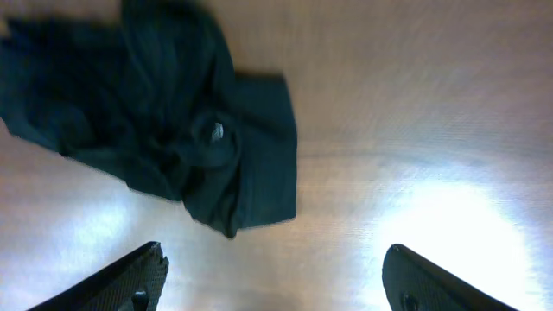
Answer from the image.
(1) Not the pixel distance, the real one: how far is the surface at (x=134, y=95) from the surface at (x=360, y=232) in millimetres?
Solution: about 299 millimetres
(2) Roughly how far is the surface at (x=320, y=37) from the surface at (x=319, y=165) in the actual scene in millimetres?
Solution: about 137 millimetres
(3) What's the camera's distance to the surface at (x=76, y=108) in millimetres?
Solution: about 319 millimetres
(4) What's the 3D distance the surface at (x=76, y=108) to the surface at (x=232, y=219) in millimetres?
Solution: about 221 millimetres
(5) Give me the range from the camera to the surface at (x=530, y=72). (in millimetres)
Solution: about 259 millimetres
(6) I'd like the distance from the camera to the surface at (x=232, y=219). (in millimetres)
Solution: about 318 millimetres
(7) Pick the farther one: the surface at (x=360, y=232) or the surface at (x=320, y=37).
Solution: the surface at (x=360, y=232)
